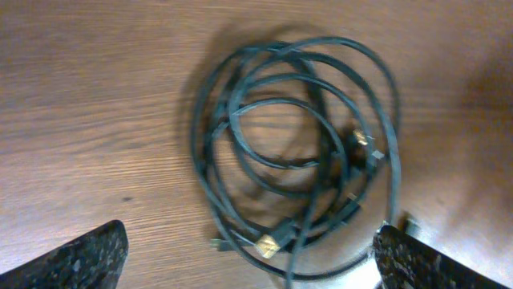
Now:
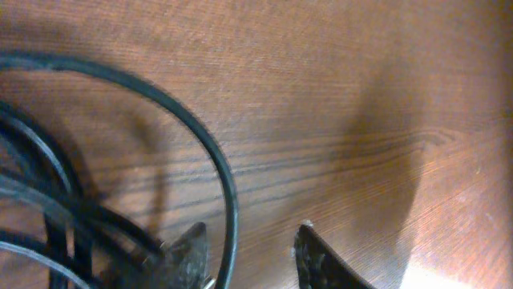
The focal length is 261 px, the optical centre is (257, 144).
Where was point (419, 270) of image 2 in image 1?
out of view
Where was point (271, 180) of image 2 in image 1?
[411, 113]
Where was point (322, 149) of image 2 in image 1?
[449, 99]
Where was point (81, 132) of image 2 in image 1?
[324, 74]
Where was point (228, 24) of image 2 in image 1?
[391, 19]
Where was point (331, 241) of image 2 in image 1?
[453, 165]
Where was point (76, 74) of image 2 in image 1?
[324, 48]
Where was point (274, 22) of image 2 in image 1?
[419, 15]
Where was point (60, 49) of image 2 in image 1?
[320, 37]
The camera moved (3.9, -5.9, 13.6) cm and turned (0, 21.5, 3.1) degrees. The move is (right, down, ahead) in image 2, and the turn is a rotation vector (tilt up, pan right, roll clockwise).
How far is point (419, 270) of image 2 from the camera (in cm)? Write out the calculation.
Match in image 1: out of view, so can't triangulate
Depth ≈ 28.8 cm
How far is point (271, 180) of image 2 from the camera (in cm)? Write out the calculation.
Match in image 1: (411, 113)
Lens distortion: small
Corrected for the turn = (411, 113) rotated by (0, -21.5, -3.1) degrees = (297, 112)
Shift in y = 112 - 180 = -68 px
Pixels from centre = 112 - 144 = -32 px
Depth = (focal length · move down - pixels from centre · move ahead) / shift = (261 · (-5.9) - (-32) · 13.6) / (-68) = (-1539.9 - (-435.2)) / (-68) = -1104.7 / (-68) = 16.2 cm
